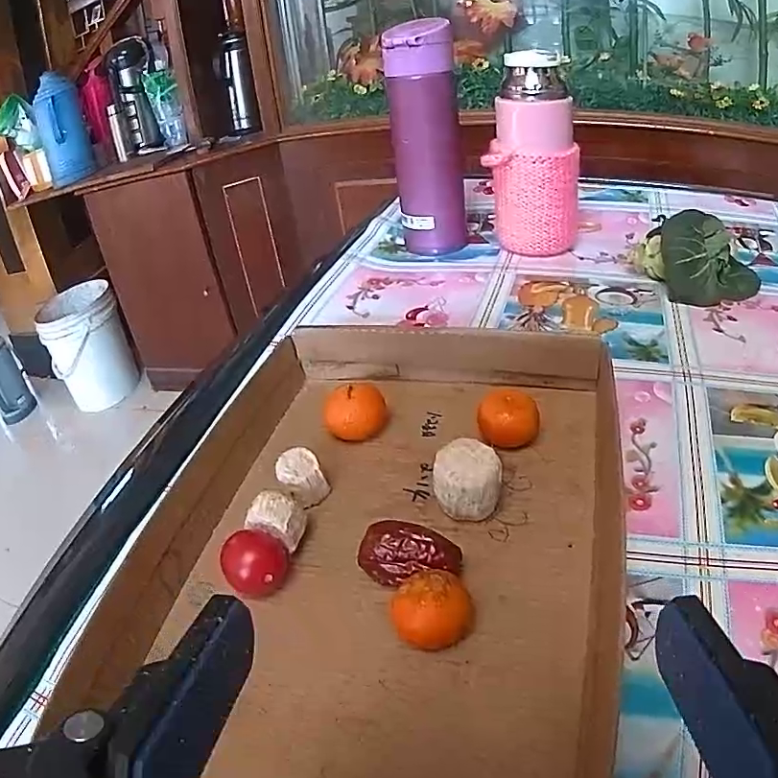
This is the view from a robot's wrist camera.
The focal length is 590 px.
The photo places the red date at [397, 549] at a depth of 24.5 centimetres.
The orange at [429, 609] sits 21.9 centimetres from the camera.
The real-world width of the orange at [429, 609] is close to 3.2 centimetres.
